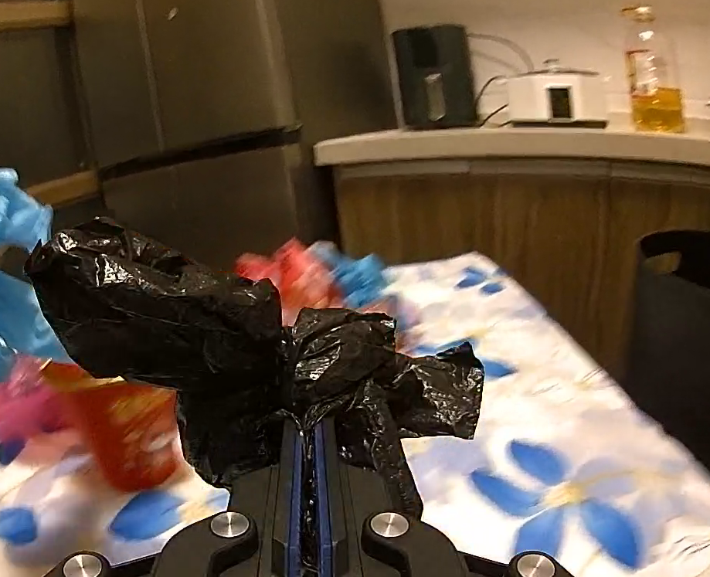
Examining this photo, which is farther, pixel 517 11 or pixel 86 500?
pixel 517 11

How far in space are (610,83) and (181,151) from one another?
1.218 meters

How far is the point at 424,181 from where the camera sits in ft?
3.212

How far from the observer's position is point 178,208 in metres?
1.136

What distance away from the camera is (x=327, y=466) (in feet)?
0.321

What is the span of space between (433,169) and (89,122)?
102.3 cm

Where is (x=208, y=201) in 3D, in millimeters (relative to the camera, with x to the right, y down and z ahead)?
(-347, -212, 1083)

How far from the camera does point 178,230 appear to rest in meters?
1.160

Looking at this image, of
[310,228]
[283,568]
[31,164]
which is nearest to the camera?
[283,568]

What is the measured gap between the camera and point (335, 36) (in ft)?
3.624

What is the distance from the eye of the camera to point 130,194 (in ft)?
3.965

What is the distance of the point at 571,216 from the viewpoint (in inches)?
34.07

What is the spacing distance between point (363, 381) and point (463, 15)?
1.482 meters

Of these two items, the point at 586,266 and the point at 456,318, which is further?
the point at 586,266

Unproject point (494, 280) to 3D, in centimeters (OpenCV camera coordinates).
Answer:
(17.0, -1.2, 55.8)

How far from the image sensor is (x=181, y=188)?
110.8 centimetres

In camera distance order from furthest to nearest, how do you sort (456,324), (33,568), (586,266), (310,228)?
(310,228) > (586,266) > (456,324) > (33,568)

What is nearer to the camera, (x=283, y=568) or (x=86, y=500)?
(x=283, y=568)

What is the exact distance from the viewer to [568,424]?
0.898 feet

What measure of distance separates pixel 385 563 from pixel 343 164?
3.370 ft

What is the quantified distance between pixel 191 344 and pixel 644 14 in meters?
1.326

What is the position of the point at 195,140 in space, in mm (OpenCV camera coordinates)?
(-369, -355, 1033)

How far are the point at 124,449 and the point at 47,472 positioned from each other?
89 millimetres
